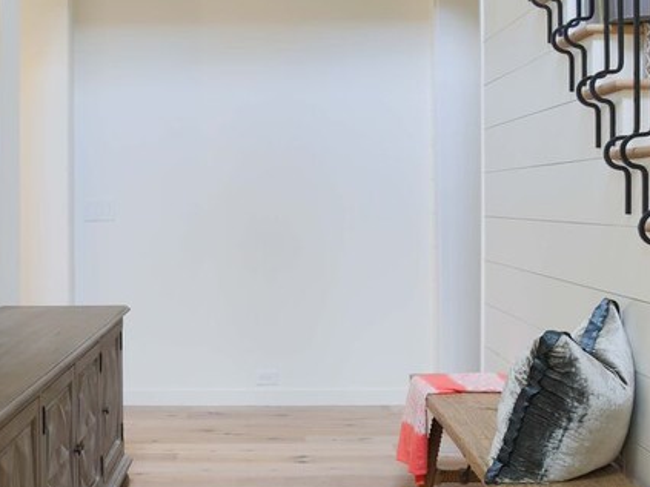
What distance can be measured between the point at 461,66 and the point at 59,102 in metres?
2.14

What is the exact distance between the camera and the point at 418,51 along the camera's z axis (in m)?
4.95

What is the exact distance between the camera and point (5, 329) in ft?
9.57

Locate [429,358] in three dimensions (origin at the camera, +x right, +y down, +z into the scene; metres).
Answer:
(0.56, 0.62, 5.03)

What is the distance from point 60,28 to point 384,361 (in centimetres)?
250

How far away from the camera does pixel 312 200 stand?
4957 millimetres

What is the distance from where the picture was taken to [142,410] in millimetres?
4781

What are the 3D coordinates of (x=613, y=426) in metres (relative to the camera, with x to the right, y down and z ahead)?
(0.69, 0.44, 2.26)

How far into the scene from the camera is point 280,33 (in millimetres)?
4897

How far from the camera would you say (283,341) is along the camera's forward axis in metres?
4.99

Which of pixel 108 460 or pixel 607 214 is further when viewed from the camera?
pixel 108 460

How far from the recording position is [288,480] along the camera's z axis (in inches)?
144

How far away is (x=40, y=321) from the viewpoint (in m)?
3.10

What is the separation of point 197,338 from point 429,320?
4.18ft

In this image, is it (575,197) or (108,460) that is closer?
(575,197)

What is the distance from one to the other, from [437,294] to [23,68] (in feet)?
8.28

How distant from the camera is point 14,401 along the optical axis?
6.26ft

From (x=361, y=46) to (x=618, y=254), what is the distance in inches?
112

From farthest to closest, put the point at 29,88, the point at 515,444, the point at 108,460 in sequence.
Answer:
the point at 29,88 > the point at 108,460 > the point at 515,444

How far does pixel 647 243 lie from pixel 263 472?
6.98 ft

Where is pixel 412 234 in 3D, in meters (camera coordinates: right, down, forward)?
(0.47, -0.05, 5.01)

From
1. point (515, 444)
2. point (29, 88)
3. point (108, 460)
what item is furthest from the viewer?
point (29, 88)

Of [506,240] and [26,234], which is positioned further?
[26,234]
